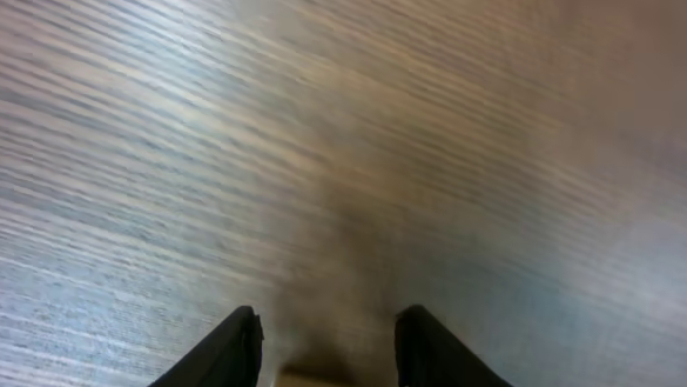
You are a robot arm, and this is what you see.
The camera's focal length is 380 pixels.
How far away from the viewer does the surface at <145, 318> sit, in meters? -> around 0.113 meters
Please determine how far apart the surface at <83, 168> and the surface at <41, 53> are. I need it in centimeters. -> around 3.3 centimeters
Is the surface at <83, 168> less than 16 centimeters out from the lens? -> yep
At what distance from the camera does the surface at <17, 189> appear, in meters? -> around 0.105 meters
